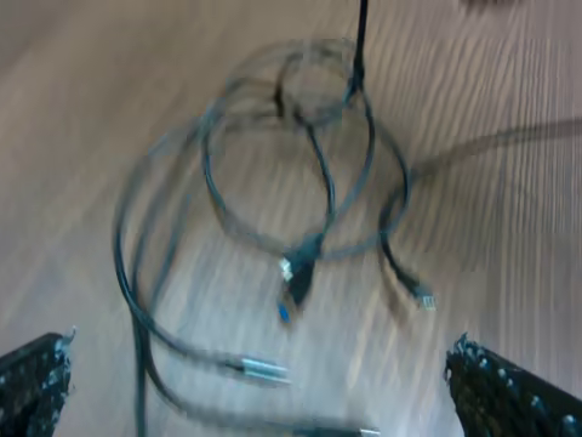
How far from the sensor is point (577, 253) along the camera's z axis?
11.64 inches

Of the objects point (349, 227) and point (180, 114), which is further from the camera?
point (180, 114)

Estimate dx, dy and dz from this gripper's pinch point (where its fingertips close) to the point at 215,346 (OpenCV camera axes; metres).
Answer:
(-0.041, 0.048, 0.153)

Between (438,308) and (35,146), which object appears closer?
(438,308)

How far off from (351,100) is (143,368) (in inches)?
10.70

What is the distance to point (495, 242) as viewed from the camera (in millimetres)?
296

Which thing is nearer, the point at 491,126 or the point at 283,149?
the point at 283,149

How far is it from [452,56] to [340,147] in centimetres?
16.3

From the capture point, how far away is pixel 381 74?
1.223 ft

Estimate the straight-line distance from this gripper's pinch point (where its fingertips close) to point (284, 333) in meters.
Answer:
0.17

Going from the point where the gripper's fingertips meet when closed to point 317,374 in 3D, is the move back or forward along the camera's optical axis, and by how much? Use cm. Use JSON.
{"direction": "forward", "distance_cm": 15.0}

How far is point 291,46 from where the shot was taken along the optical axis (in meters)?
0.39

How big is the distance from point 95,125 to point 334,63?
0.22 metres

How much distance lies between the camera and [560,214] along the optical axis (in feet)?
1.02

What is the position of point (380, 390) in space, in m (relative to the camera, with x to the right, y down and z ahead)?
(0.054, 0.104, 0.243)

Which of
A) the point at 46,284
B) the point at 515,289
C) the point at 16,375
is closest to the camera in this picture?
the point at 16,375

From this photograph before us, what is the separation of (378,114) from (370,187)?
77 millimetres

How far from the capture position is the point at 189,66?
1.198ft

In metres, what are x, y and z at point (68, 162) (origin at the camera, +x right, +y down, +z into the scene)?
(-0.180, -0.046, 0.306)

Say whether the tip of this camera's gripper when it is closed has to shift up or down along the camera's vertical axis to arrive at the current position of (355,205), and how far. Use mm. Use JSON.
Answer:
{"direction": "up", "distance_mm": 44}

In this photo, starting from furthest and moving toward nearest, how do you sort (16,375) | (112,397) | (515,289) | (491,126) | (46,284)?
(491,126) → (515,289) → (46,284) → (112,397) → (16,375)

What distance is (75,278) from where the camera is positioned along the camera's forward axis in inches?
10.32

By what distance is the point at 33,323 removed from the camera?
0.808 feet

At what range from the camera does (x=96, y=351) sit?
241 millimetres

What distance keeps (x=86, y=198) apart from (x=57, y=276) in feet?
0.21

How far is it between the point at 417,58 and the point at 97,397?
0.39 metres

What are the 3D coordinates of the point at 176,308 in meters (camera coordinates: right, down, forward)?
(-0.076, 0.060, 0.257)
